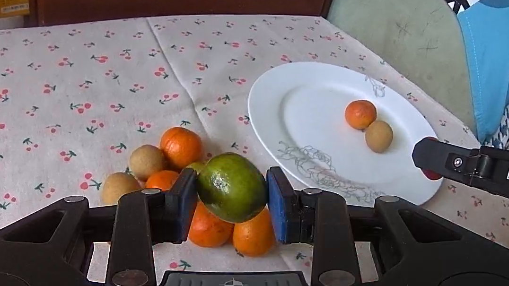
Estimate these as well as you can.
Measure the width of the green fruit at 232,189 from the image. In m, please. Maybe 0.029 metres.
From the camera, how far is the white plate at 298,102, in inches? Close to 13.5 inches.
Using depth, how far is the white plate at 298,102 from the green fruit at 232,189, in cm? About 22.1 centimetres.
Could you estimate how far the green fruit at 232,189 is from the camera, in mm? About 134 millimetres from the camera.
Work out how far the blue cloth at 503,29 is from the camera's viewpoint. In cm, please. I'd estimate 29.9 centimetres.
